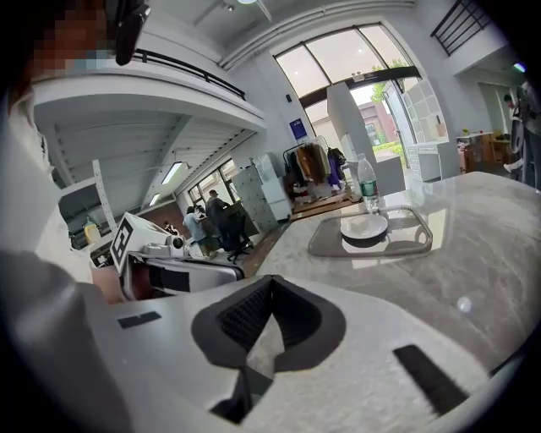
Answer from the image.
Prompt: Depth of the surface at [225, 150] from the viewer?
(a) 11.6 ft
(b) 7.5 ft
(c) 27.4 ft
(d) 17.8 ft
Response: (a)

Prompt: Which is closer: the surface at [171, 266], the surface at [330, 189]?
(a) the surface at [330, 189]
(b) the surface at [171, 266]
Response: (b)

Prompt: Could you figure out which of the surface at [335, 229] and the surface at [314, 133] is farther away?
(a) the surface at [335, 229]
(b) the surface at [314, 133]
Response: (b)

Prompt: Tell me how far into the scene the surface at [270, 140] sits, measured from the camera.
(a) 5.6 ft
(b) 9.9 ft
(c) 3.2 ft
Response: (b)

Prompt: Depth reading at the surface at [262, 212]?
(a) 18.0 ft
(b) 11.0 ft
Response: (b)

